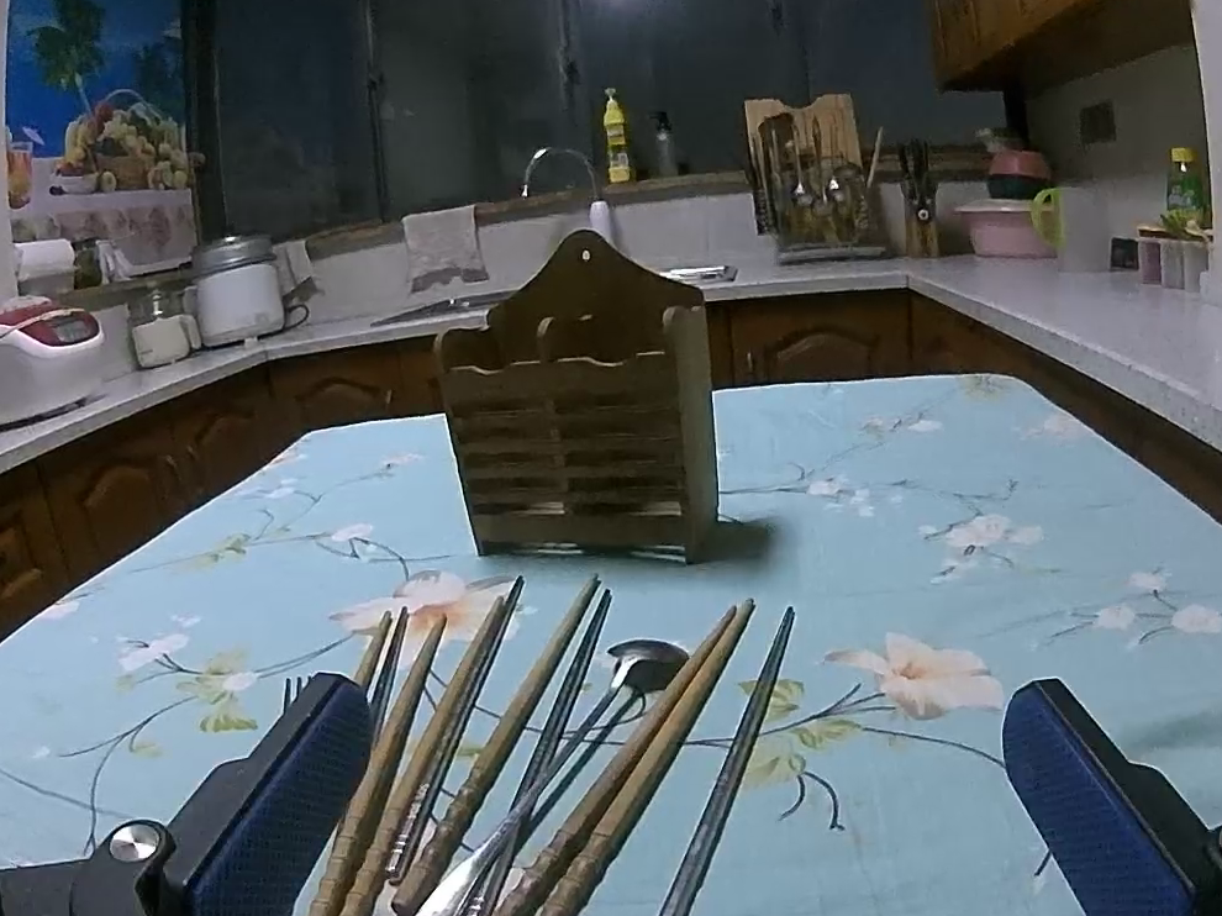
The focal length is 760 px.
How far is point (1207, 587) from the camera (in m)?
0.30
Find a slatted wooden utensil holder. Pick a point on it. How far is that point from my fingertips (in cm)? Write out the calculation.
Where the fingertips would meet: pixel (688, 670), depth ≈ 12.9 cm
Slatted wooden utensil holder: pixel (580, 401), depth ≈ 40.7 cm
Ahead = object depth - fingertip depth = 40.7 - 12.9 = 27.8 cm
Right of the fingertips ≈ -5.5 cm
Down from the fingertips ≈ -6.8 cm
Straight-line distance = sqrt(ahead^2 + right^2 + down^2) = sqrt(27.8^2 + (-5.5)^2 + (-6.8)^2) = 29.1 cm
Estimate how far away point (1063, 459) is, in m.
0.50
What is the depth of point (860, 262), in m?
1.71
